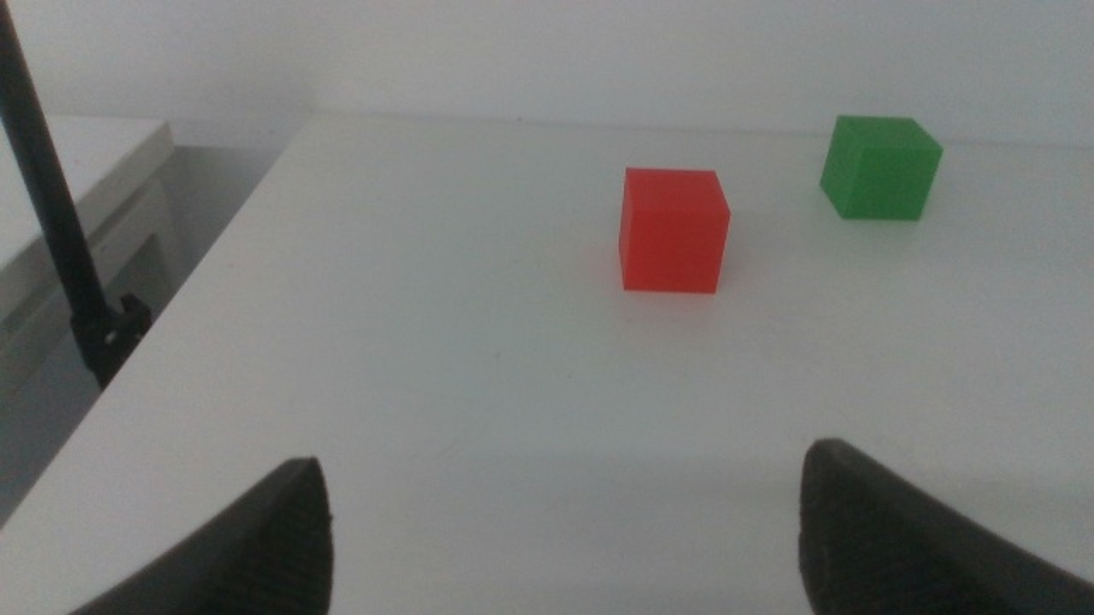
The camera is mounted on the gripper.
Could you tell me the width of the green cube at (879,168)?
About 7.1 centimetres.

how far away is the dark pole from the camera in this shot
About 43.6 centimetres.

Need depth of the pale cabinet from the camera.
About 54.0 centimetres.

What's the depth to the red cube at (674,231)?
About 40.4 centimetres.

